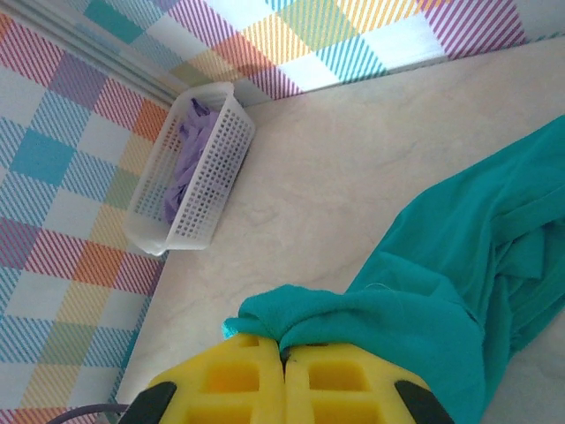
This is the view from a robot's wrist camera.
From the lens, the spot at (x=411, y=39) is about 449 millimetres away.
The t-shirt at (x=459, y=265) sits 307 millimetres from the camera.
The range from the camera to the spot at (x=228, y=223) is 674 millimetres.
Comparing the spot at (x=232, y=367) with the spot at (x=369, y=78), the object at greater depth is the spot at (x=369, y=78).
The spot at (x=369, y=78) and the t-shirt at (x=459, y=265) sit about 353 millimetres from each other.
A string stretched from the spot at (x=94, y=319) to the spot at (x=540, y=128) would measure 844 millimetres.
The estimated depth of the spot at (x=94, y=319) from the camera is 758 millimetres.
